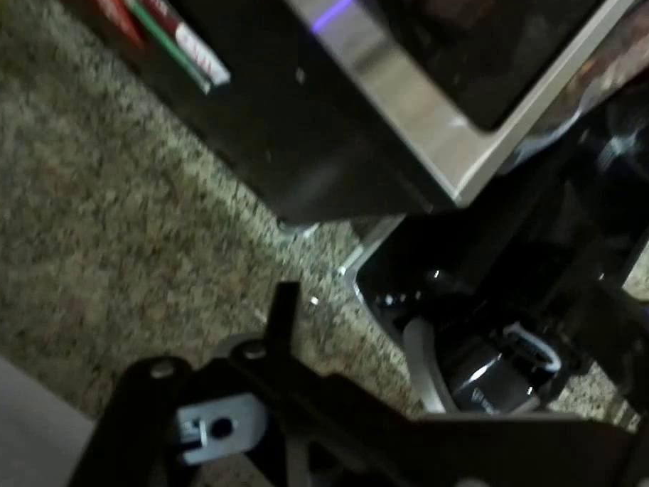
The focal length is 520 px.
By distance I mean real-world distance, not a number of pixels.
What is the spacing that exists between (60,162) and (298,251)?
11.09 inches

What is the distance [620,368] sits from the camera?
0.14 m

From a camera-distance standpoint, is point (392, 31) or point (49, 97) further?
point (49, 97)

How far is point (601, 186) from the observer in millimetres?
505

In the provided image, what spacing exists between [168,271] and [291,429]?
539 millimetres

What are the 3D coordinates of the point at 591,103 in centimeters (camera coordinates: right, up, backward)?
(17.9, 9.4, -34.3)

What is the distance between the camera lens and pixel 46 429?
0.54m

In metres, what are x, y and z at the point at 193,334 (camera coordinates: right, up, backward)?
(-0.153, -0.107, -0.616)

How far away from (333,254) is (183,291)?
192mm

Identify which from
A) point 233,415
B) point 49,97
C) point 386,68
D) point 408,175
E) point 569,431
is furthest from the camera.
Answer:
point 49,97

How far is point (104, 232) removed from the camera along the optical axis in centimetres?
58.0

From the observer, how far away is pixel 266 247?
0.65 metres

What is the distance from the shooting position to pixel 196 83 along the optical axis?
1.340ft

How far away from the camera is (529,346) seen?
372 millimetres

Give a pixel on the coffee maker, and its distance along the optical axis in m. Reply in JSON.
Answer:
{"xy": [549, 242], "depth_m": 0.425}

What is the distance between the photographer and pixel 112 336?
1.918 feet

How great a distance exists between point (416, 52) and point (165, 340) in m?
0.47

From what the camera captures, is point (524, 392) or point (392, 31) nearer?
point (392, 31)
